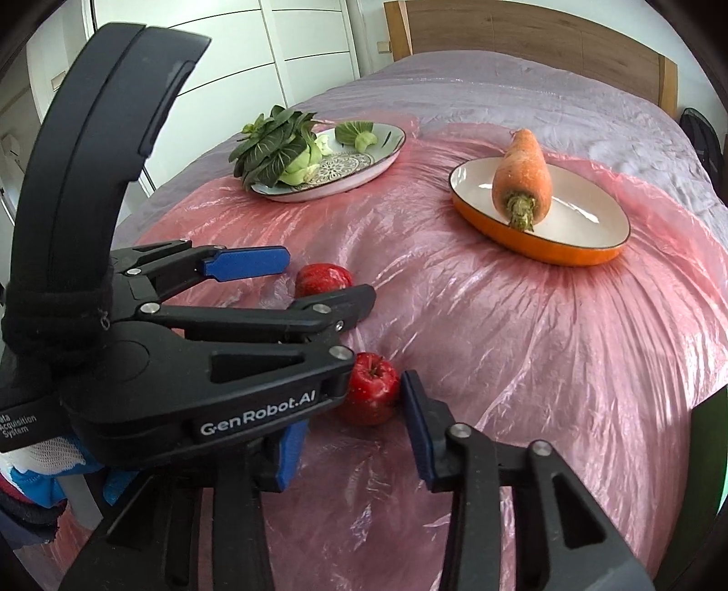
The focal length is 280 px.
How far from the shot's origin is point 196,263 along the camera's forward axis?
12.9cm

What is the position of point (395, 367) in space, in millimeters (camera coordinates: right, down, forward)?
(19, 29, 129)

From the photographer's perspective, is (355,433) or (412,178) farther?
(412,178)

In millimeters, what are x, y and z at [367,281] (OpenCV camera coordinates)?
(7, -14, 167)

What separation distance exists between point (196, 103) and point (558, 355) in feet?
3.702

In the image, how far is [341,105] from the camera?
1.626ft

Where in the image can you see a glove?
(41,459)

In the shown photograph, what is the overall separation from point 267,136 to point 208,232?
0.401 ft

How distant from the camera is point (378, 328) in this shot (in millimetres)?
145

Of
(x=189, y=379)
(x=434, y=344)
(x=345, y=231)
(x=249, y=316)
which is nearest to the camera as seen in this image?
(x=189, y=379)

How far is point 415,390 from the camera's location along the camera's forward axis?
10.0cm

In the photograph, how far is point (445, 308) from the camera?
0.145 m

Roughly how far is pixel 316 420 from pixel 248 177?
25.2cm

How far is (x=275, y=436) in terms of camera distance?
7.5cm

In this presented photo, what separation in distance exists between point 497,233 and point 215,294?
0.651ft

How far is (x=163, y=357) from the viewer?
0.057 meters

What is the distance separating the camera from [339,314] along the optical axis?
117mm

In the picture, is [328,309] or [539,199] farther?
[539,199]
